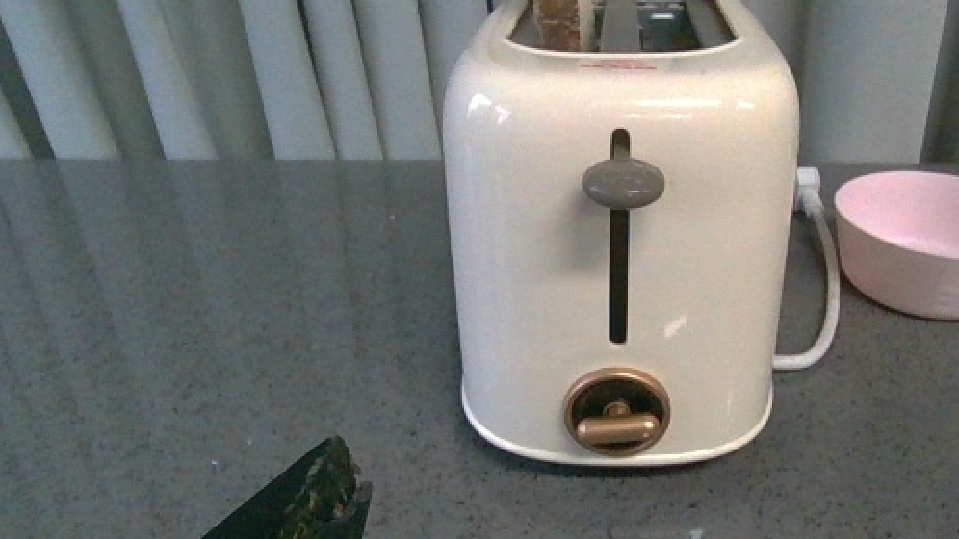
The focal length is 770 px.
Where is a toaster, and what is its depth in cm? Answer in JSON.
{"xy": [622, 170], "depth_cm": 22.1}
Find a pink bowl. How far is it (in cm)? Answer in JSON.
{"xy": [900, 260], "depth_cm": 40.0}
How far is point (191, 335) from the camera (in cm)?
40.3
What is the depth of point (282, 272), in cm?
46.4
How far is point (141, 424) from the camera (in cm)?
34.1
